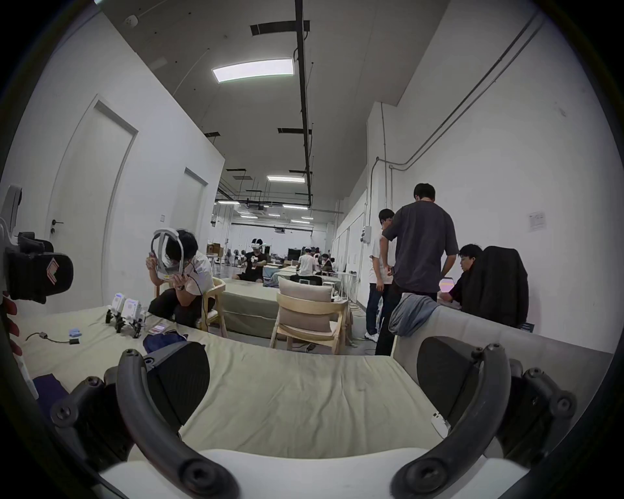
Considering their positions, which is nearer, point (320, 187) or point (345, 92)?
point (345, 92)

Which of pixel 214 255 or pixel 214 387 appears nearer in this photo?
pixel 214 387

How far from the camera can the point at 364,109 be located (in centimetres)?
415.7

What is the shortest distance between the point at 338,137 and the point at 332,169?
2.16 metres

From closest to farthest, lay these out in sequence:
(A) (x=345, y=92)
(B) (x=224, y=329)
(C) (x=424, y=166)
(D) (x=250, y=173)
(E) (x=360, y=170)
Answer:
(B) (x=224, y=329), (C) (x=424, y=166), (A) (x=345, y=92), (E) (x=360, y=170), (D) (x=250, y=173)

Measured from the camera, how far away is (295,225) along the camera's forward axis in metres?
7.96

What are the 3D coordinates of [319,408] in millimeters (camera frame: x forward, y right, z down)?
(486, 28, 546)

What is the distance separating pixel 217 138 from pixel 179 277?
23.797 ft

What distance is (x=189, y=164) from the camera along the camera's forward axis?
2538 mm

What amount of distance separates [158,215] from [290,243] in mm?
6006

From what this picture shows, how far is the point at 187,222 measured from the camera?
9.441 feet

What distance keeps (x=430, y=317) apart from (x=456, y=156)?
253.3 centimetres

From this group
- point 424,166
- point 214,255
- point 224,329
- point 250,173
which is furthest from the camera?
point 250,173

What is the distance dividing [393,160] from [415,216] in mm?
3179

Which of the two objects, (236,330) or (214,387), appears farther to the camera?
(236,330)

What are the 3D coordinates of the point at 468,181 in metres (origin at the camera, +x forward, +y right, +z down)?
(1.662, 1.966, -0.860)

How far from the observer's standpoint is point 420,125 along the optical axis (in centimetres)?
273.4

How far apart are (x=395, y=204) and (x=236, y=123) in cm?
566.0

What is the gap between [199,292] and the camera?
3.566ft

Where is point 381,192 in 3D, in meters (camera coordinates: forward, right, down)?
(3.616, 1.474, -1.223)

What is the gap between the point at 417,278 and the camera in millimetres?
1151

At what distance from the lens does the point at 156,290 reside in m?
1.12

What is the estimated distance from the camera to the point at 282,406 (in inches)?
18.66
